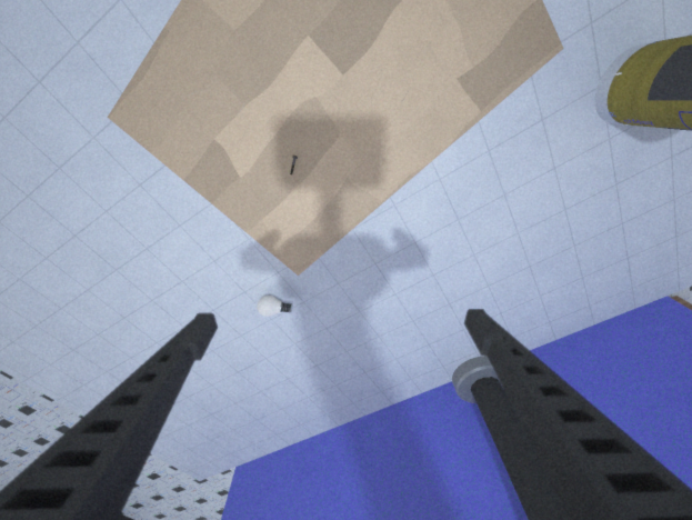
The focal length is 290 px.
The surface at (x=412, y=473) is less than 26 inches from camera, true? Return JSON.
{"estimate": true}

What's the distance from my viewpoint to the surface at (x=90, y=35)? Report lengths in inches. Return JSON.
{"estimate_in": 10}

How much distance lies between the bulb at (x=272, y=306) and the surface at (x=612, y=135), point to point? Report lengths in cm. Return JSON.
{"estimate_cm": 42}

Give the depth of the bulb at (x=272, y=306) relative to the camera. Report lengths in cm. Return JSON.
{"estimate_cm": 37}

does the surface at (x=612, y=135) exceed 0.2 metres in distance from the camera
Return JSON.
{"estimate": true}

